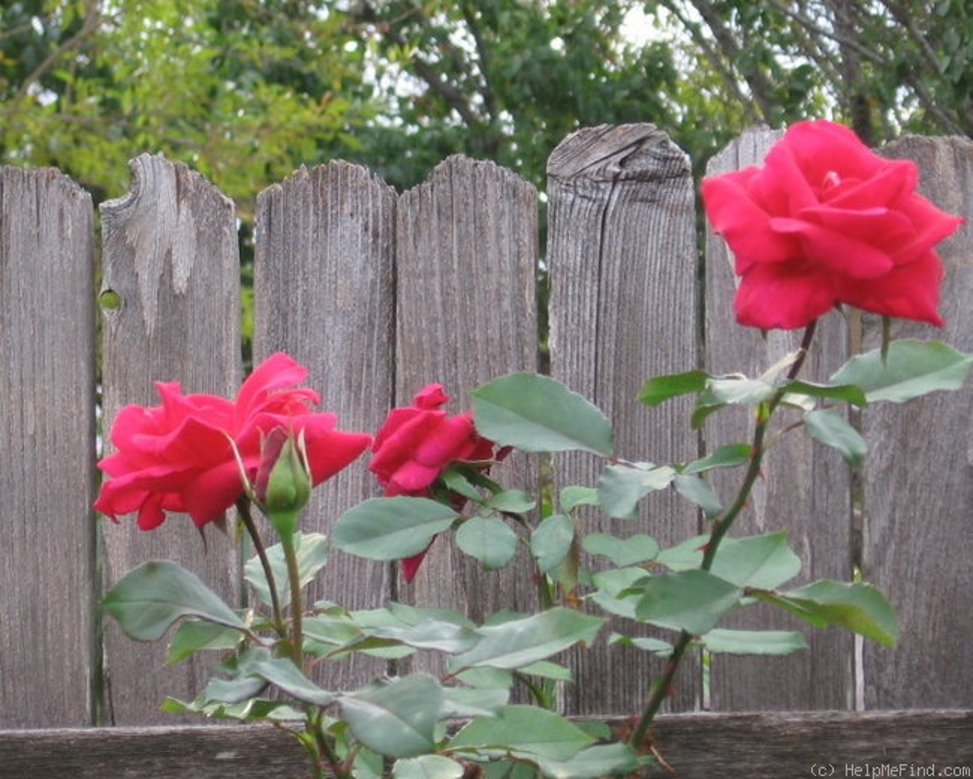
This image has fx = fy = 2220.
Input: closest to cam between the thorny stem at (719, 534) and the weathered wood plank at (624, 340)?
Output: the thorny stem
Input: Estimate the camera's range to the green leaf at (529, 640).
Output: 102.0 centimeters
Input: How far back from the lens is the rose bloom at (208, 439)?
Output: 104.3 centimeters
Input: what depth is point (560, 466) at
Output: 151.0 centimeters
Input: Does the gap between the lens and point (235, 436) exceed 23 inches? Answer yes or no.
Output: yes
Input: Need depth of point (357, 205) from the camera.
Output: 153.9 centimeters
